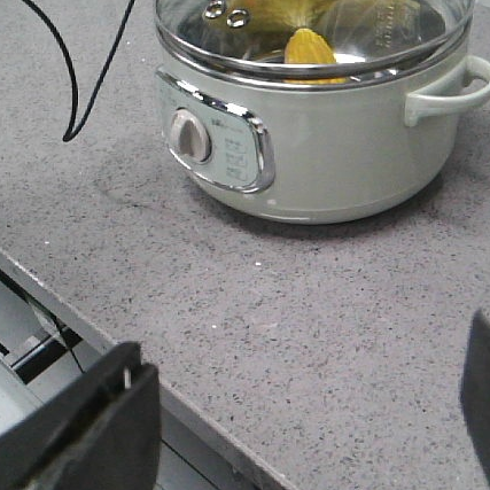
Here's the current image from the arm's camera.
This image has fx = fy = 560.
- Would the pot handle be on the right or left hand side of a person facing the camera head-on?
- Left
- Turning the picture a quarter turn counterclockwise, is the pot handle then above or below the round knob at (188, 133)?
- Above
